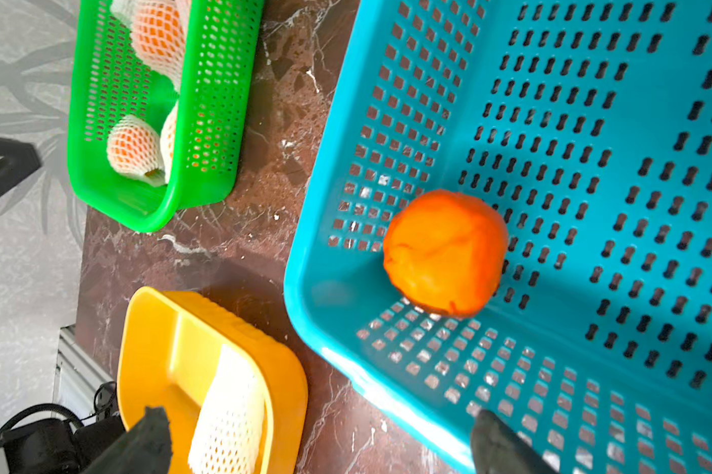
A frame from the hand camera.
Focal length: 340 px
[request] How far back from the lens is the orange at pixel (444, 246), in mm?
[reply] Somewhere near 186mm.
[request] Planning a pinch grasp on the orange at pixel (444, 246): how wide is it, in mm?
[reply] Approximately 64mm.
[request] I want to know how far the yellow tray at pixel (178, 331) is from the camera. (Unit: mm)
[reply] Roughly 435mm from the viewpoint.
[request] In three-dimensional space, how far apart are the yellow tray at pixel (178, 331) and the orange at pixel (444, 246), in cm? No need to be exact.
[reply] Straight line: 37cm.
